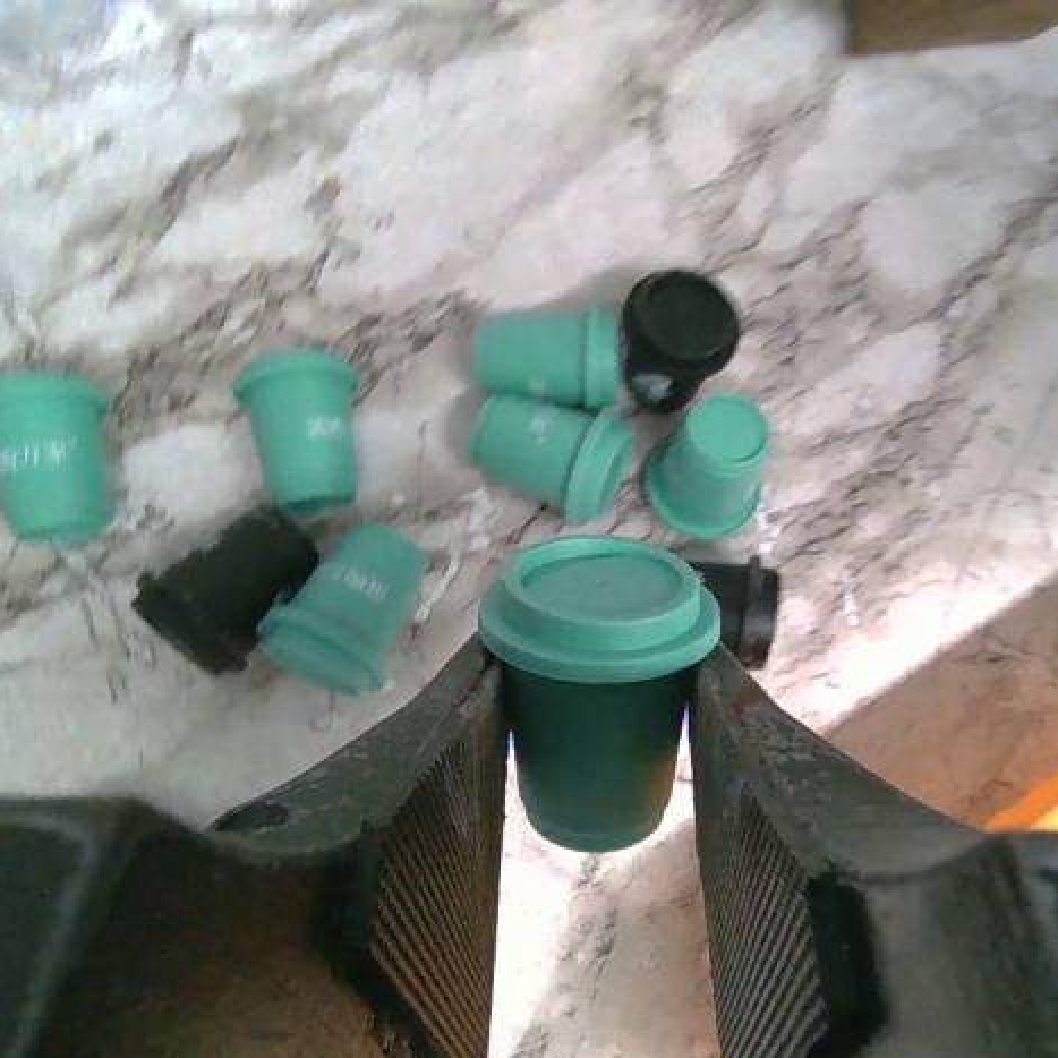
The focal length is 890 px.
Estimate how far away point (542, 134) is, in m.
0.326
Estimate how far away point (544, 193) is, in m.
0.318
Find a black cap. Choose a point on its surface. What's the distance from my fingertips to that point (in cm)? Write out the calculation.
Where the fingertips would meet: at (575, 653), depth ~ 15.0 cm
Black cap: at (683, 322), depth ~ 25.9 cm
Ahead = object depth - fingertip depth = 25.9 - 15.0 = 10.9 cm
Right of the fingertips ~ 2.7 cm
Down from the fingertips ~ -8.3 cm
Straight-line distance = sqrt(ahead**2 + right**2 + down**2) = sqrt(10.9**2 + 2.7**2 + (-8.3)**2) = 14.0 cm
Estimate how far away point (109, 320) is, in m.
0.282
